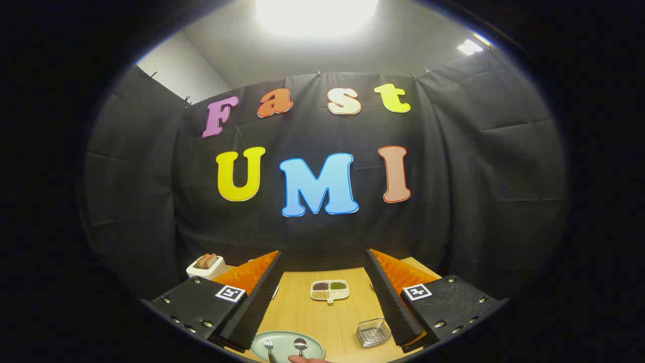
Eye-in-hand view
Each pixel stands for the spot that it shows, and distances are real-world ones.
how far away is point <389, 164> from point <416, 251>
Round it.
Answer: 0.39 m
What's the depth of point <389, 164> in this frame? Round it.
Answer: 0.52 m
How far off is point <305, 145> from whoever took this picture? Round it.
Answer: 0.53 m
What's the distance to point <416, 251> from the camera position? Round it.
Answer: 0.52 m
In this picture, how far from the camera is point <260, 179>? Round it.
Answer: 0.53 m
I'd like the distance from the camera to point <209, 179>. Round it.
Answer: 0.53 m
